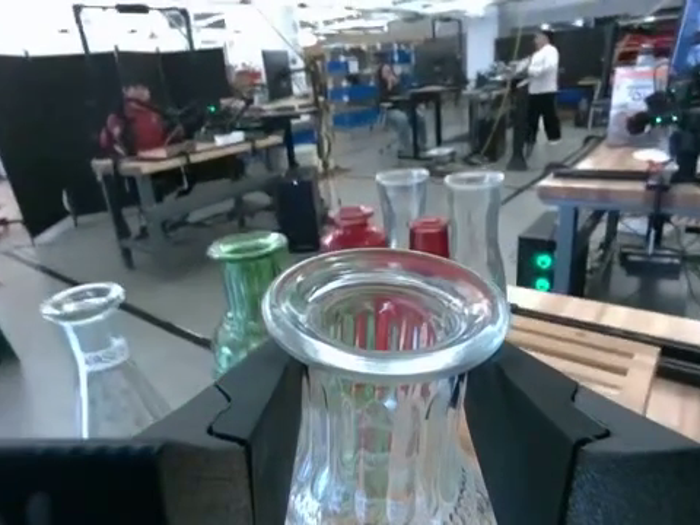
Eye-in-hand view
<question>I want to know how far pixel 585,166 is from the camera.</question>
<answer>1.755 m.</answer>
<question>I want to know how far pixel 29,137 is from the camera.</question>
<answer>4.402 m.</answer>
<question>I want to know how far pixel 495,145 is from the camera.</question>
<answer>5.571 m.</answer>
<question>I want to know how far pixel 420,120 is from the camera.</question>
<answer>6.033 m.</answer>
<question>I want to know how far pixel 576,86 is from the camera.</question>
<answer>5.316 m.</answer>
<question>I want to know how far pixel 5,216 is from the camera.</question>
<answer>5.255 m.</answer>
